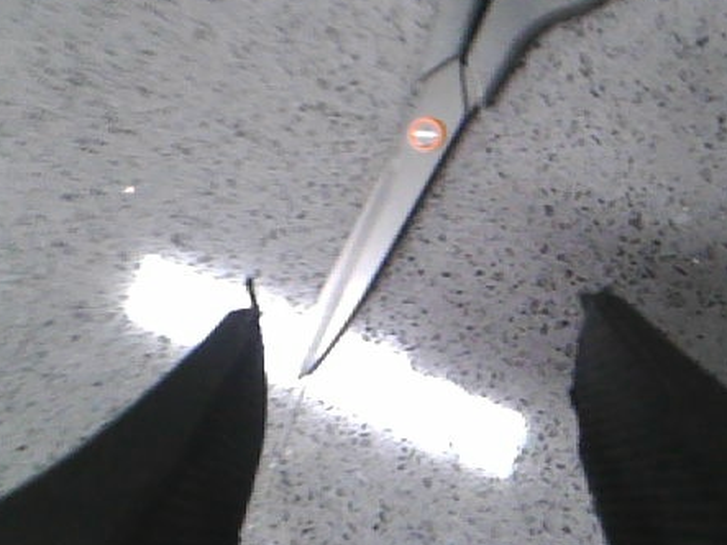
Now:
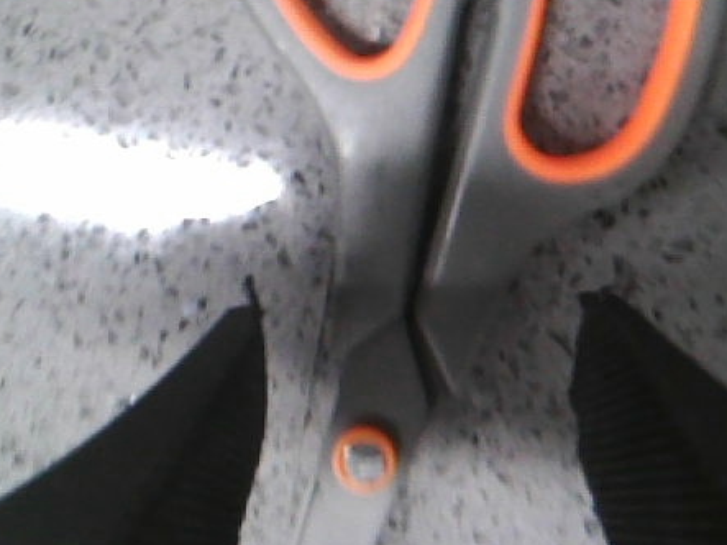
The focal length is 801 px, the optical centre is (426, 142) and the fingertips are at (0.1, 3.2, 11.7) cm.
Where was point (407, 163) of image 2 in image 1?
out of view
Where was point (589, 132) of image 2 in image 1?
out of view
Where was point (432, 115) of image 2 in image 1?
out of view
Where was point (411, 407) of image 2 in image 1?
[453, 108]
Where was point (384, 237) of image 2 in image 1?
[455, 14]
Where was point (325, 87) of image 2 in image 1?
out of view
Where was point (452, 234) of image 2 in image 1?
[491, 15]
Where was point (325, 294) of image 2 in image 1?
[420, 58]
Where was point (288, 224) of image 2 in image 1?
[407, 20]
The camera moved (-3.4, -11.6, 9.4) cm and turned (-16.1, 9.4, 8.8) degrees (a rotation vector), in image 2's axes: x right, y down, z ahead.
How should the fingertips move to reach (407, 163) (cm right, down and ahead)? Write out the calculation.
In image 1: out of view, so can't triangulate
Estimated depth ≈ 12.2 cm
Right of the camera = (x - centre x) · depth / focal length = (407 - 426) · 12.2 / 801 = -0.3 cm
Down from the camera = (y - centre y) · depth / focal length = (163 - 142) · 12.2 / 801 = 0.3 cm
Offset = (right, down, depth) - fingertips = (-0.3, 0.3, 12.2) - (0.1, 3.2, 11.7) = (-0.4, -2.9, 0.5) cm
Between the fingers? no
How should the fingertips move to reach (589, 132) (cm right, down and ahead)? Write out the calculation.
In image 1: out of view, so can't triangulate
Estimated depth ≈ 13.0 cm
Right of the camera = (x - centre x) · depth / focal length = (589 - 426) · 13.0 / 801 = 2.6 cm
Down from the camera = (y - centre y) · depth / focal length = (132 - 142) · 13.0 / 801 = -0.2 cm
Offset = (right, down, depth) - fingertips = (2.6, -0.2, 13.0) - (0.1, 3.2, 11.7) = (2.5, -3.4, 1.3) cm
Between the fingers? no
